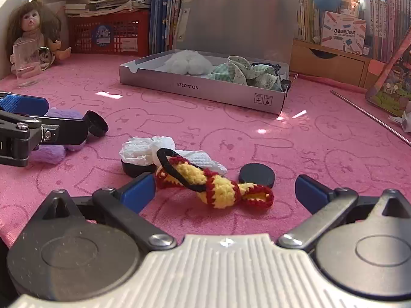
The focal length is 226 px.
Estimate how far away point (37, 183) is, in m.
0.151
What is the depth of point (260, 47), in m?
0.535
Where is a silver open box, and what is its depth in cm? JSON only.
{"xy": [205, 88], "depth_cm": 34.6}
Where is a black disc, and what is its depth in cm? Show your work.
Pixel: (257, 175)
Edge pixels: (239, 170), (275, 177)
Size in pixels = sqrt((275 - 239)**2 + (177 - 170)**2) = 37 px
True size ~ 3.3 cm
Depth = focal length * true size / size in pixels = 226 * 3.3 / 37 = 20.2 cm
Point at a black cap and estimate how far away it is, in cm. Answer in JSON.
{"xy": [96, 123], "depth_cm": 23.4}
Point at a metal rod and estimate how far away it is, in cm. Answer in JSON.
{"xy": [371, 116], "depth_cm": 36.5}
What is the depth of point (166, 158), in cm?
15.8
